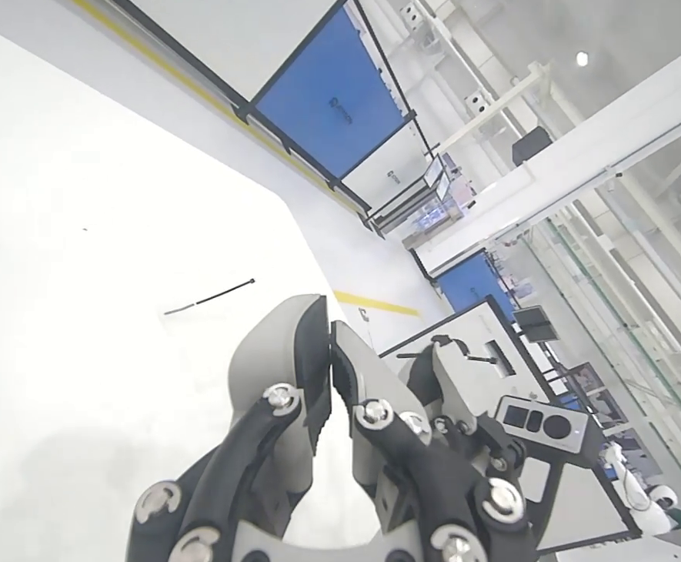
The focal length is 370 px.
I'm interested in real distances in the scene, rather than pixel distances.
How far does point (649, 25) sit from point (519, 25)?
5.945ft

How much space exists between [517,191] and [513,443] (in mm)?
3811

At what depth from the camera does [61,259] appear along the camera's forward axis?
0.256 metres

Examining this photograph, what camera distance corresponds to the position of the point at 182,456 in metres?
0.241

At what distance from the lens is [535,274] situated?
15.612ft

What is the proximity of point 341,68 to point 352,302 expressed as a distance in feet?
4.906

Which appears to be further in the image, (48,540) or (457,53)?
(457,53)

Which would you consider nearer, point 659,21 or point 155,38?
point 155,38

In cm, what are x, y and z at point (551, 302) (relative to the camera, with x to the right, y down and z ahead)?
(277.3, 29.3, 468.5)

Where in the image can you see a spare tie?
(209, 297)

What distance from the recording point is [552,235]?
4.783 metres

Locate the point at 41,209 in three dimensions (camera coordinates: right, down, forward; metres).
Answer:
(-0.231, -0.055, 0.265)

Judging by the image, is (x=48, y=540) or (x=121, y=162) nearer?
(x=48, y=540)

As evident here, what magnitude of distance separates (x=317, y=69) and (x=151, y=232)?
2360 millimetres

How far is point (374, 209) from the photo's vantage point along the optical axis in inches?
144.94

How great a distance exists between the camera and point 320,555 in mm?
55

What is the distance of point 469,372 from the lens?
7.60 inches

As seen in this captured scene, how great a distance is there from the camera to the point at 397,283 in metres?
3.350
